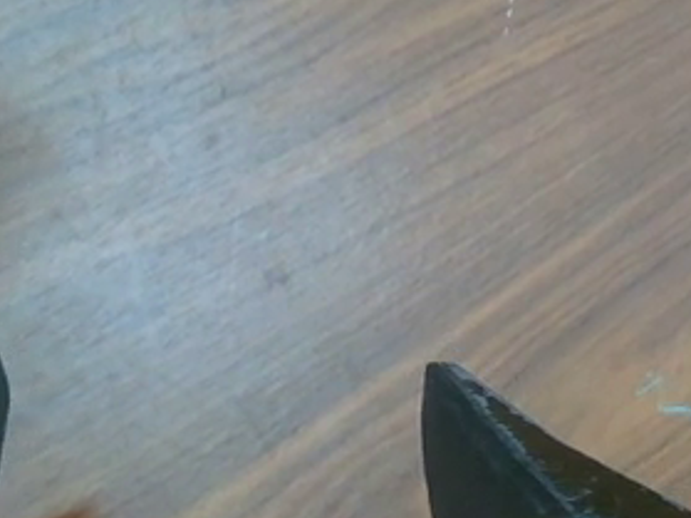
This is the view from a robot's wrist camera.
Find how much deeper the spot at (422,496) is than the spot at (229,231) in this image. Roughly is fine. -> 2 in
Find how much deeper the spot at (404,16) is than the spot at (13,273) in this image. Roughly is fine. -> 2 in
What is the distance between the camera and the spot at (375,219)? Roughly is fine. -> 11 in
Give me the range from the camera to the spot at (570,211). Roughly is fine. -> 13 in
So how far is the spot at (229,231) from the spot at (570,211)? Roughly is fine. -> 5 in
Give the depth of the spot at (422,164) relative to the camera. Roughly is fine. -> 11 in
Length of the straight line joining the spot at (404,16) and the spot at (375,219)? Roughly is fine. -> 2 in
